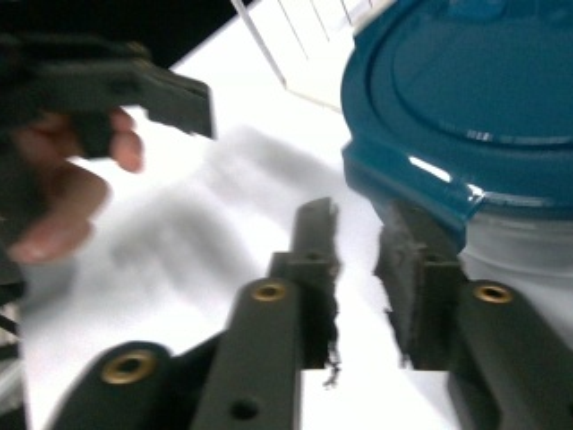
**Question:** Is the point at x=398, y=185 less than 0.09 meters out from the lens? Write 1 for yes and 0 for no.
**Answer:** 0

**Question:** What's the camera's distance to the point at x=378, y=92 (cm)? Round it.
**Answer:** I'd estimate 17 centimeters.

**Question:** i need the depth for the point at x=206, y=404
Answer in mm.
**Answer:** The depth is 51 millimeters.

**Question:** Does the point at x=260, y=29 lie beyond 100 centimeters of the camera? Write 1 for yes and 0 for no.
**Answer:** 0

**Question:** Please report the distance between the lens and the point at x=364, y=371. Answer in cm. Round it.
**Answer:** About 17 centimeters from the camera.

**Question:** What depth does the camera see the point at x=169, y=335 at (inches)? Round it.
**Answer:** Maybe 9 inches.

